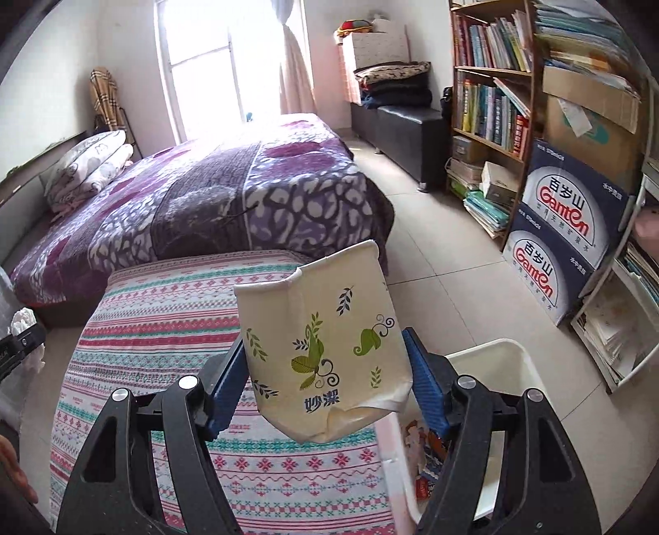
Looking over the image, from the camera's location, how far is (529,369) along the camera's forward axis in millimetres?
251

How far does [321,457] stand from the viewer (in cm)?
21.7

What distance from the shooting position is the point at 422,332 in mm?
618

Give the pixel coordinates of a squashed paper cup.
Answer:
(325,350)

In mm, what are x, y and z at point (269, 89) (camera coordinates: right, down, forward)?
(-574, -1721, 1936)

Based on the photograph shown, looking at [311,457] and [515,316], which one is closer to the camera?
[311,457]

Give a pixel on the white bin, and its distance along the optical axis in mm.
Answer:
[494,362], 306 mm

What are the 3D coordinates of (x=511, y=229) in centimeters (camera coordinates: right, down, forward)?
(63.6, -14.0, 71.6)

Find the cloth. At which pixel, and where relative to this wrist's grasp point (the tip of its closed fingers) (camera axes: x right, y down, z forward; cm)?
(165, 329), offset (-27.5, 6.5, 22.2)

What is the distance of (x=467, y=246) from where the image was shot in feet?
2.792

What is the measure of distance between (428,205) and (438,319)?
641 mm

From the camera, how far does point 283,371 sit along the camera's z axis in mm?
91

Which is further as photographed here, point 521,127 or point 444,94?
point 444,94

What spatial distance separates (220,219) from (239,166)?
0.810ft

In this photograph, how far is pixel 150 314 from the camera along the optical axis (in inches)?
14.74

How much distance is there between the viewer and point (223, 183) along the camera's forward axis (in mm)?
577

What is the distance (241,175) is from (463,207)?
3.211ft

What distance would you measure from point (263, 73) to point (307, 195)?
2203 millimetres

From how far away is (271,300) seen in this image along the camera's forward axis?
0.097 m

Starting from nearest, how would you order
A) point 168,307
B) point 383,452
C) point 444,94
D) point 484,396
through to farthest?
point 484,396 → point 383,452 → point 168,307 → point 444,94
